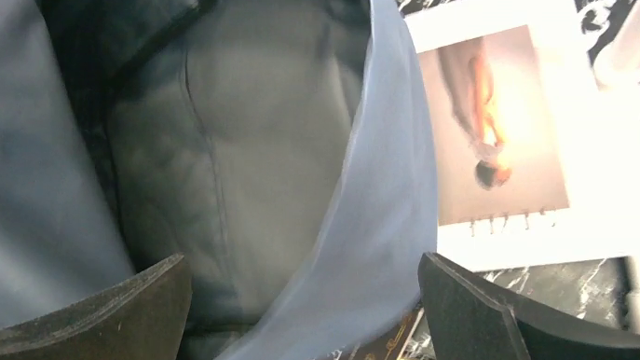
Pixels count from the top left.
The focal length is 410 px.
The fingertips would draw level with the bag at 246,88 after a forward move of 17.3 cm.
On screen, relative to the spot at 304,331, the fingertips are higher.
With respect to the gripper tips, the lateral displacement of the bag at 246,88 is 3.7 cm to the left.
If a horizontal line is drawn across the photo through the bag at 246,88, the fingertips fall below it.
